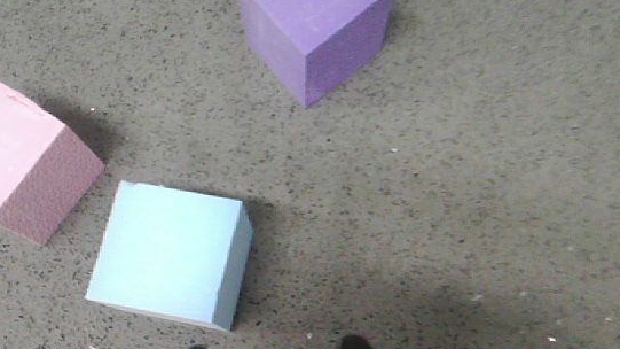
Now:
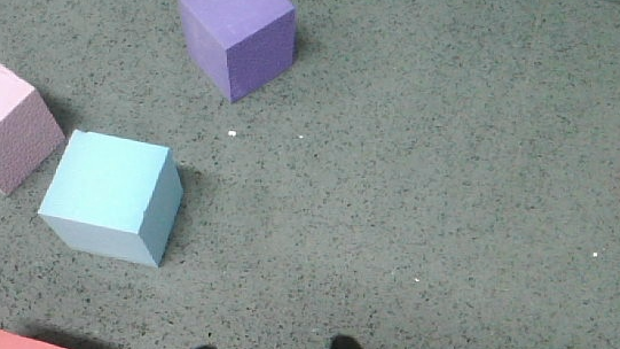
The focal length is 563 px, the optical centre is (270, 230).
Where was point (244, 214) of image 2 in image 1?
[330, 258]
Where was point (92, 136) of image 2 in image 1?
[144, 189]
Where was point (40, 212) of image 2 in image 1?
[88, 295]
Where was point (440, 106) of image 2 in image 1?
[576, 98]
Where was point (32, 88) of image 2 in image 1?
[62, 125]
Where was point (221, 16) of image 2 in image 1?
[295, 6]
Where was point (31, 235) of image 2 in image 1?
[76, 295]
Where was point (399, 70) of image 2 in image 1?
[520, 50]
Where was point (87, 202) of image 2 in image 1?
[145, 283]
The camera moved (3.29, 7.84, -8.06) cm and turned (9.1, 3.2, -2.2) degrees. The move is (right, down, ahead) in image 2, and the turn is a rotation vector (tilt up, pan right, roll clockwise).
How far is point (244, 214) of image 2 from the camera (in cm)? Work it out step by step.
Same point in image 1: (330, 258)
Lens distortion: small
With the camera's turn undone = (330, 258) rotated by (-9.1, -3.2, 2.2) degrees = (296, 351)
Parallax in y = 351 − 214 = 137 px
Pixels from centre = 351 − 230 = 121 px
Depth = (focal length × move down − pixels from centre × move ahead) ÷ parallax = (563 × 7.84 − 121 × (-8.06)) ÷ 137 = (4413.92 − (-975.26)) ÷ 137 = 5389.18 ÷ 137 = 39.3 cm
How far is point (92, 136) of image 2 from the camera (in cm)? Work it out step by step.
Same point in image 1: (144, 189)
Lens distortion: small
With the camera's turn undone = (144, 189) rotated by (-9.1, -3.2, 2.2) degrees = (110, 273)
Parallax in y = 273 − 136 = 137 px
Pixels from centre = 273 − 230 = 43 px
Depth = (focal length × move down − pixels from centre × move ahead) ÷ parallax = (563 × 7.84 − 43 × (-8.06)) ÷ 137 = (4413.92 − (-346.58)) ÷ 137 = 4760.5 ÷ 137 = 34.7 cm
